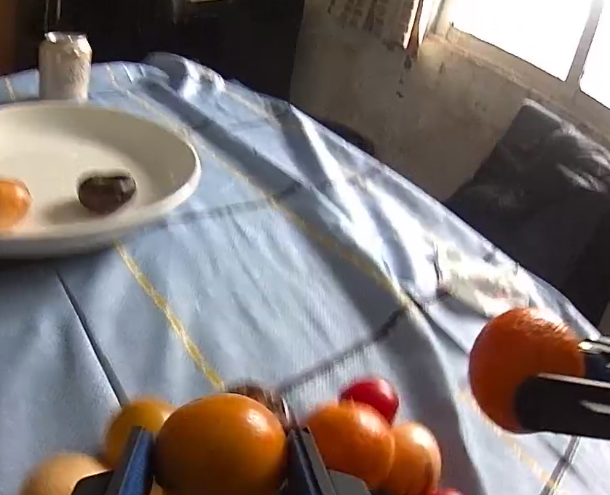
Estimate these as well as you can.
### Is the spot at (490, 87) nearer the camera than the spot at (309, 37) is?
Yes.

### How long would a straight line from the spot at (309, 37) to the spot at (58, 66) be? I need it in m.
1.44

### depth from camera for the spot at (477, 54)
I need it in m.
1.45

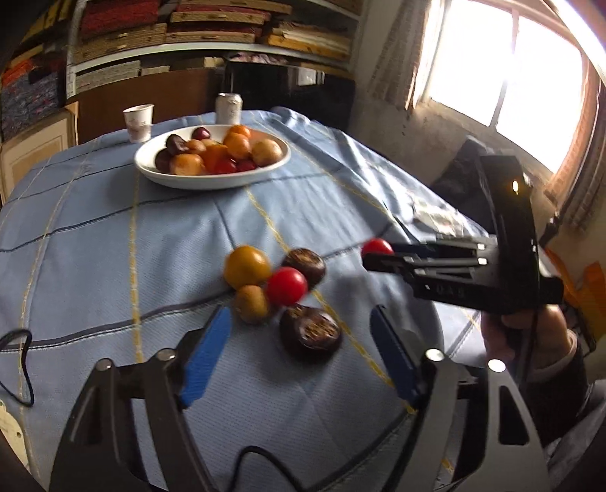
### Is the spot at (445, 254) nearer the camera than the spot at (217, 158) is?
Yes.

### How long would a straight line from the spot at (313, 210) to the spot at (388, 206) be? I need it in m.
0.14

### depth from camera for the spot at (407, 177)
I need it in m.
0.44

